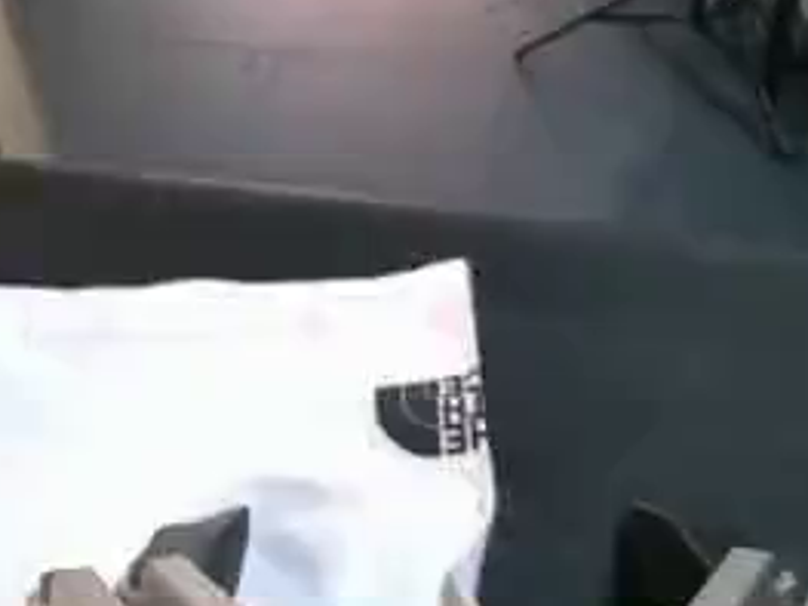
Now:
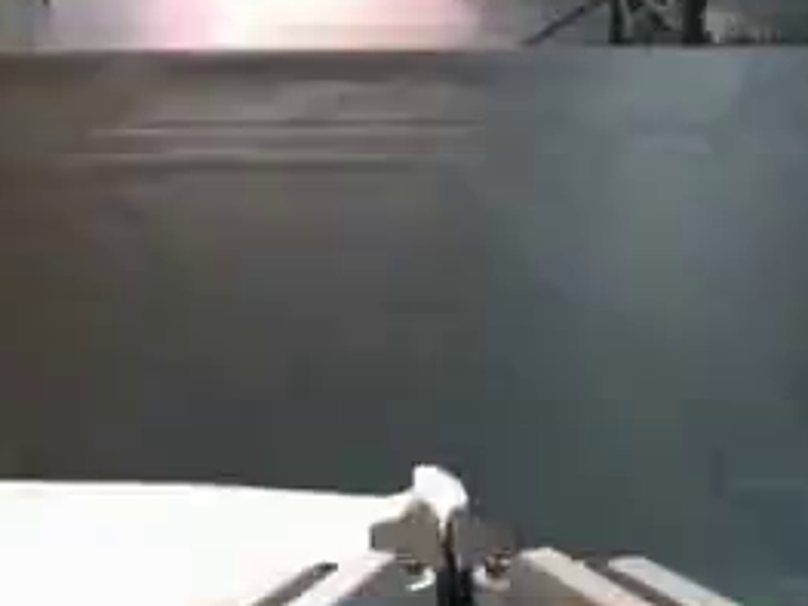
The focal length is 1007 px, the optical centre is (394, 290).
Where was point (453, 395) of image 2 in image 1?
out of view
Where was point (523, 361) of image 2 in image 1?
out of view
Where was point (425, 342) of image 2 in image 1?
out of view
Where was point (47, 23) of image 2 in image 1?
out of view
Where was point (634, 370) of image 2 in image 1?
out of view
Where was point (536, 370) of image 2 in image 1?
out of view
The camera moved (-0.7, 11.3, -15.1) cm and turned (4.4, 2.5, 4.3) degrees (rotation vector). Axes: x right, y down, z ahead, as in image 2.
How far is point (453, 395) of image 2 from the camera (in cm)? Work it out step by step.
In image 1: out of view, so can't triangulate
Depth ~ 25.5 cm
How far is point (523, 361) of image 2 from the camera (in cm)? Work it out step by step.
In image 1: out of view, so can't triangulate
Depth ~ 26.5 cm
